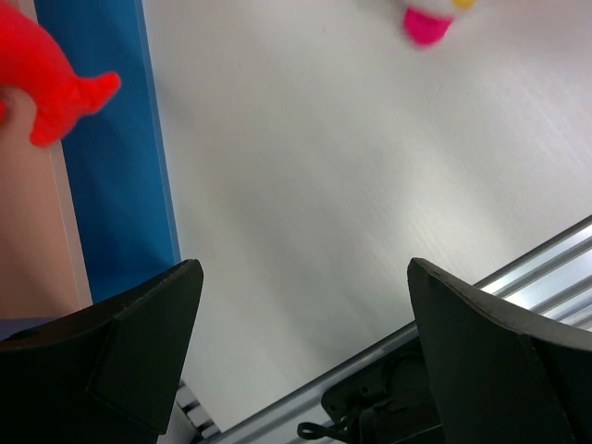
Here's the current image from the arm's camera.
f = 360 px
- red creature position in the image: x=51, y=79
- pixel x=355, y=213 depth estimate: 13.7 inches
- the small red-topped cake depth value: Small red-topped cake not found
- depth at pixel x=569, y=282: 12.6 inches
